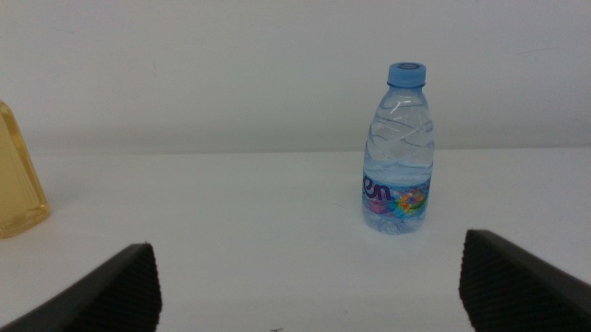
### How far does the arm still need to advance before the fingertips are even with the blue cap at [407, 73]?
10.3 in

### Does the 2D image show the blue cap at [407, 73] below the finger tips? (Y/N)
N

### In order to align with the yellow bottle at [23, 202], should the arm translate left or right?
left

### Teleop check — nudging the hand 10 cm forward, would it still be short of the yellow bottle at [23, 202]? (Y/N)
Y

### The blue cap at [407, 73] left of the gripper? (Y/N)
N

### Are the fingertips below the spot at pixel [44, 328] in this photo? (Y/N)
N

